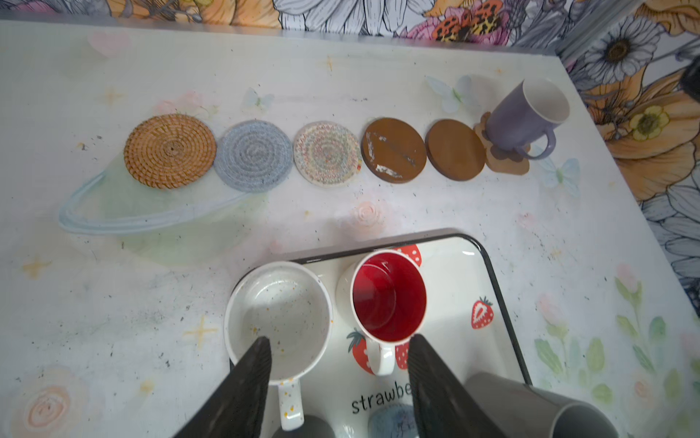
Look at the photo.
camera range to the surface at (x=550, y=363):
34.6 cm
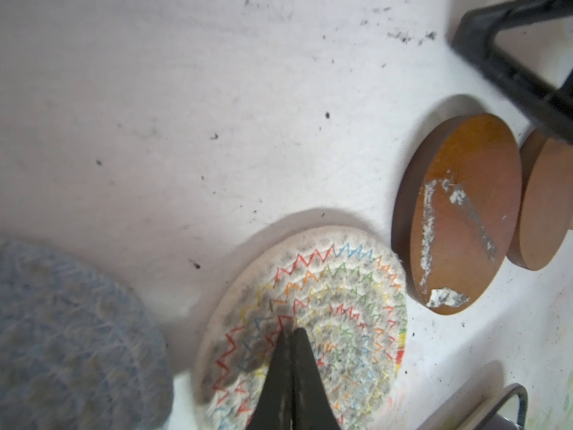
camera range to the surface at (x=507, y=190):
14.7 cm
